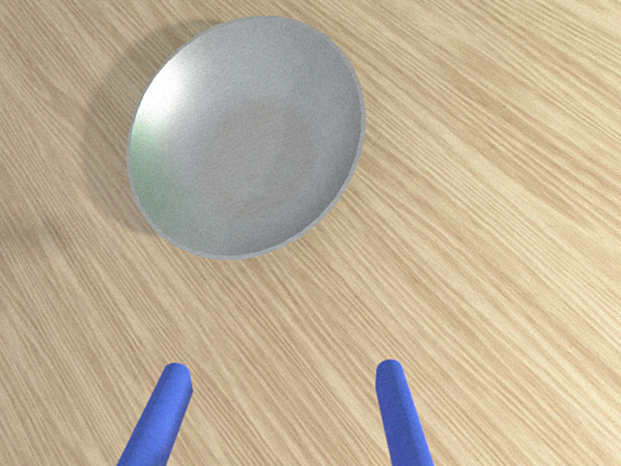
The bowl at pixel [246, 137] is less than 10 cm from camera, true? Yes or no?
No
closer one? point [99, 355] / point [480, 442]
Point [480, 442]
I'd like to know the distance between point [377, 262] and the bowl at pixel [246, 137].
14.6 cm
Is the camera closer to point [377, 262] than to point [3, 113]? Yes or no?
Yes
Find the depth of point [179, 266].
29.6 cm
What is the distance between point [417, 128] and point [179, 266], measured point to point?
21.4 cm
Checking: how far is point [417, 128] from my camera right now?
26.6 cm
